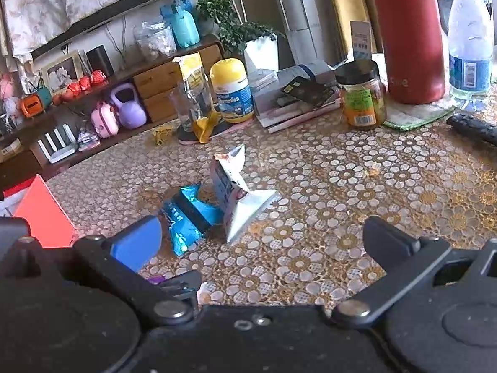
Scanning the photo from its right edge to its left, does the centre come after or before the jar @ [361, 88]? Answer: After.
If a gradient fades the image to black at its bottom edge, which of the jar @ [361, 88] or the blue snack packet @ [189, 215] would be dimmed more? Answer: The blue snack packet.
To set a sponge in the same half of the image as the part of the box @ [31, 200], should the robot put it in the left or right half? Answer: Left.
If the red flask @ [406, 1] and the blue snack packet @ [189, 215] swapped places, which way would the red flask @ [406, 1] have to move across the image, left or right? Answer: Left.
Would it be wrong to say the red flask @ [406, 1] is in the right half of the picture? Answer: No.
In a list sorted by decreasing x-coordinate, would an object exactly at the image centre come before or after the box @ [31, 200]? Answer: Before.
